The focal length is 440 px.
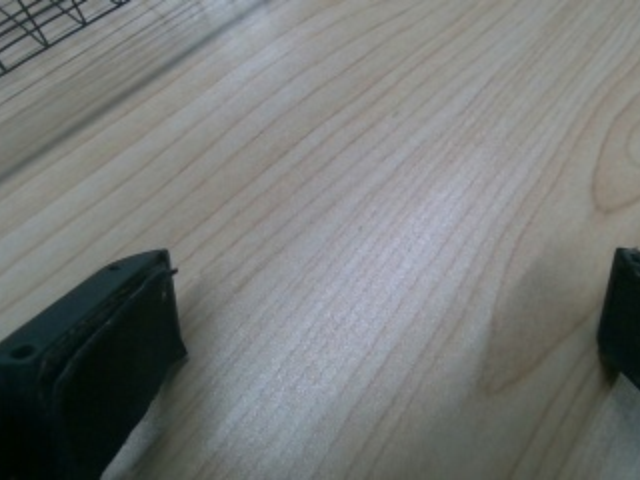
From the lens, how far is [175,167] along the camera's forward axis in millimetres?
127

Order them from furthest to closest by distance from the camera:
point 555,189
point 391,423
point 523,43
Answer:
point 523,43, point 555,189, point 391,423

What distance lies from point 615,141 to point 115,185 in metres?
0.145

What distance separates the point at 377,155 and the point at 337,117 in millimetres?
19

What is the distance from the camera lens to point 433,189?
0.390 ft

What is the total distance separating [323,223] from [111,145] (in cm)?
6.9

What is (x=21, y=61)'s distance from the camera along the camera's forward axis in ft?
0.507

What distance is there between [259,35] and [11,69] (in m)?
0.085

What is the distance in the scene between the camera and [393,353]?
0.100 metres

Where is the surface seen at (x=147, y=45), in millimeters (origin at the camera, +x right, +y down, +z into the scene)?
(-60, -68, 153)

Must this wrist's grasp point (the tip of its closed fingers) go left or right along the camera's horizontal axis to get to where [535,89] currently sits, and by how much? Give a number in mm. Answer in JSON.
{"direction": "right", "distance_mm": 52}

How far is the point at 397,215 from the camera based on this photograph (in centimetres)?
11.6

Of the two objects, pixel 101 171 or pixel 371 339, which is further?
pixel 101 171

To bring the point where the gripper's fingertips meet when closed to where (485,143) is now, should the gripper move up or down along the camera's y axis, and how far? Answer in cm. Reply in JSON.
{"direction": "up", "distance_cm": 3.6}

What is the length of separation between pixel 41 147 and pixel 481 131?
0.432 feet

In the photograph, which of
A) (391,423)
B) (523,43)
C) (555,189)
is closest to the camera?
(391,423)

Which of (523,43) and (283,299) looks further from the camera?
(523,43)

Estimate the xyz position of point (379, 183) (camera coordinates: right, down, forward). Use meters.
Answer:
(0.017, -0.016, 0.121)

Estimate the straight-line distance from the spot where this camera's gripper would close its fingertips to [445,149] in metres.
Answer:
0.042

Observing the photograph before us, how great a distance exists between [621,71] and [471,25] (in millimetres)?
51

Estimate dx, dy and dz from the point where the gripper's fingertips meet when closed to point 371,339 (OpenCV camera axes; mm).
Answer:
(-3, 16, -11)

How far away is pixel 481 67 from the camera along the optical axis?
0.139 m

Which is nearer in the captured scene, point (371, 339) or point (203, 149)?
point (371, 339)

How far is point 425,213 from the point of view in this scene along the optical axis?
116 millimetres

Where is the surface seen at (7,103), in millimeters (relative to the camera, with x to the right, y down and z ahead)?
(-101, -44, 144)

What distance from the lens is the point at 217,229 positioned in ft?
0.385

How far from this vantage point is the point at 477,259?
0.109 metres
